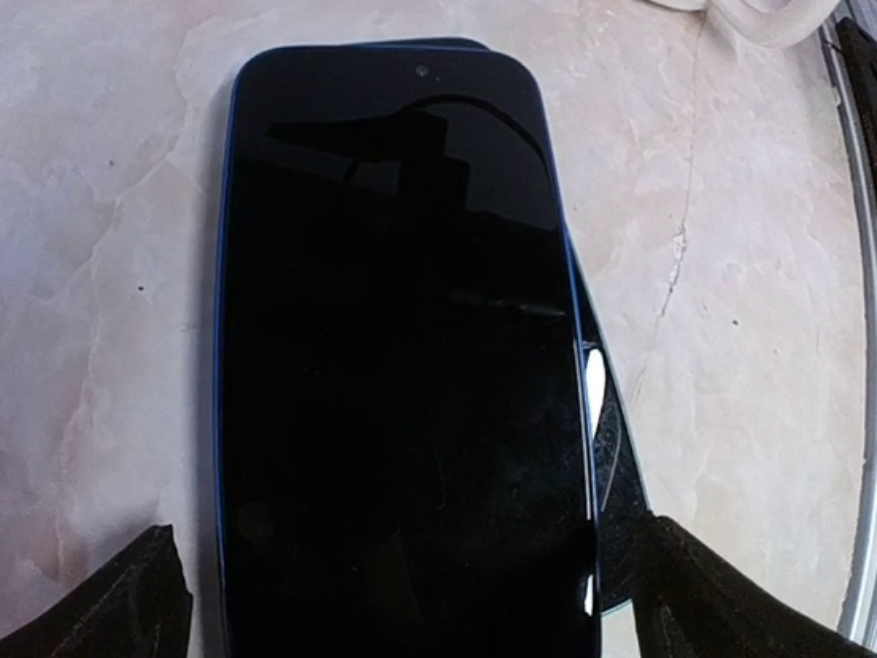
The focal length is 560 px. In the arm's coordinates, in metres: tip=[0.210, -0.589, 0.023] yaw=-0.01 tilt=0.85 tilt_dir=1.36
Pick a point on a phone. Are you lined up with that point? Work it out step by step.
Phone: pixel (405, 485)
Spot straight below the gripper: (404, 555)
Error right in the picture ≈ 0.000 m
Error up in the picture ≈ 0.014 m
Picture right, in the arm's axes = (cos(yaw), sin(yaw)) = (cos(-0.01), sin(-0.01)) = (1.000, -0.010)
Picture up, in the arm's axes = (-sin(yaw), cos(yaw)) = (0.010, 1.000)
Move = error right · picture right + error up · picture up = 0.000 · (1.000, -0.010) + 0.014 · (0.010, 1.000) = (0.000, 0.014) m
Goal = tip + move = (0.210, -0.589) + (0.000, 0.014) = (0.210, -0.575) m
Distance to move = √(0.000² + 0.014²) = 0.014 m
Lined up (within 0.02 m)? 0.014 < 0.02, so yes
